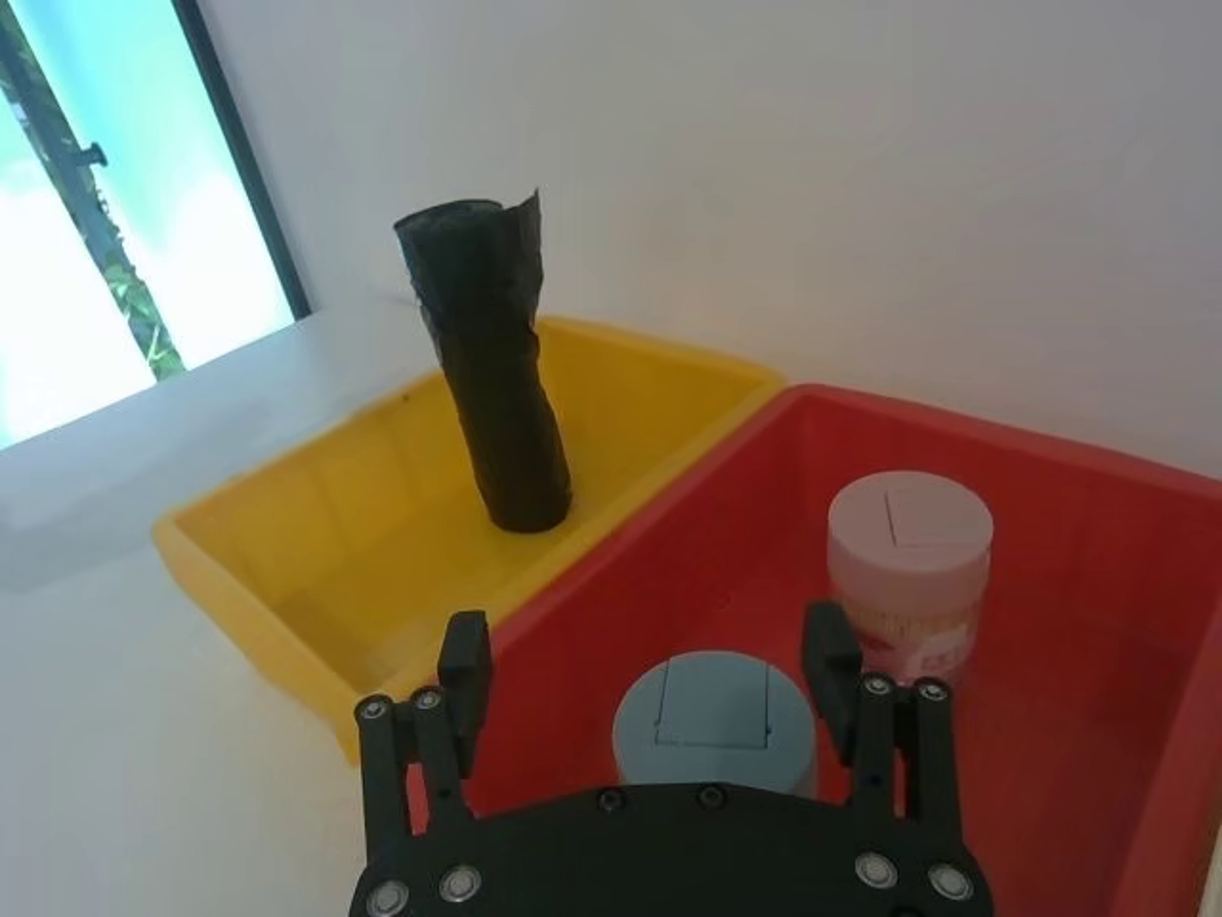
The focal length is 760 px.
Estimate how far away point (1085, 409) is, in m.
0.345
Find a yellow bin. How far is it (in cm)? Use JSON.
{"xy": [333, 558], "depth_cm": 38.7}
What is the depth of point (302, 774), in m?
0.289
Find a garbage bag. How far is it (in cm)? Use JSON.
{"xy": [472, 256], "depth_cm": 30.7}
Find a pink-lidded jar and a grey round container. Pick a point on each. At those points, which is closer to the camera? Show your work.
Pink-lidded jar: at (909, 533), depth ≈ 23.4 cm
Grey round container: at (707, 717), depth ≈ 18.7 cm
Compare the depths: 18.7 < 23.4
Answer: grey round container
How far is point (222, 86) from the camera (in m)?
0.747
